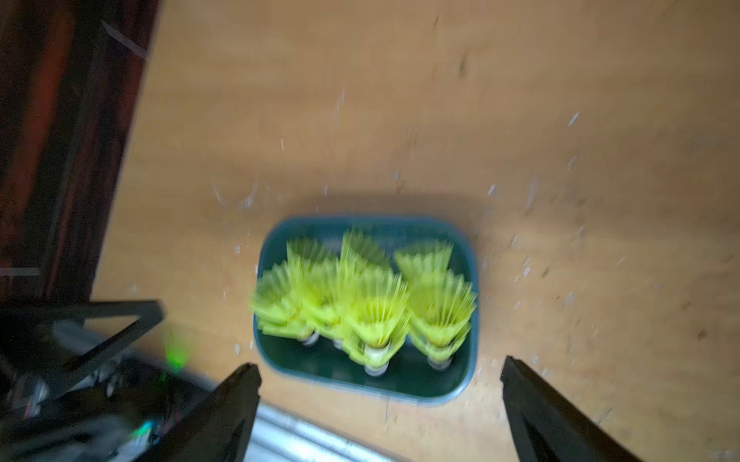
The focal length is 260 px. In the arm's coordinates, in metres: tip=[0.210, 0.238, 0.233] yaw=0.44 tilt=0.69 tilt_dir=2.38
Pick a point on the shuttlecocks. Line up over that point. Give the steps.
Shuttlecocks: at (372, 303)
Where the gripper would land: (419, 319)
Error right in the picture: about -0.042 m
Error up in the picture: about 0.012 m
Picture right, in the arm's axes = (cos(yaw), sin(yaw)) = (cos(0.44), sin(0.44)) = (0.905, 0.426)
Picture up, in the arm's axes = (-sin(yaw), cos(yaw)) = (-0.426, 0.905)
Move = error right * picture right + error up * picture up = -0.042 * (0.905, 0.426) + 0.012 * (-0.426, 0.905) = (-0.043, -0.007) m
New position = tip + move = (0.210, 0.238) + (-0.043, -0.007) = (0.167, 0.231) m
Distance to move = sqrt((-0.043)^2 + (-0.007)^2) = 0.044 m
Already lined up (within 0.02 m)? 0.044 >= 0.02, so no
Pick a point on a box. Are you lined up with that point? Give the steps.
Box: at (463, 381)
Where the gripper would land: (419, 319)
Error right in the picture: about 0.035 m
Error up in the picture: about -0.050 m
Picture right, in the arm's axes = (cos(yaw), sin(yaw)) = (cos(0.44), sin(0.44)) = (0.905, 0.426)
Picture up, in the arm's axes = (-sin(yaw), cos(yaw)) = (-0.426, 0.905)
Move = error right * picture right + error up * picture up = 0.035 * (0.905, 0.426) + (-0.050) * (-0.426, 0.905) = (0.053, -0.030) m
New position = tip + move = (0.210, 0.238) + (0.053, -0.030) = (0.263, 0.208) m
Distance to move = sqrt(0.053^2 + (-0.030)^2) = 0.061 m
Lined up (within 0.02 m)? 0.061 >= 0.02, so no
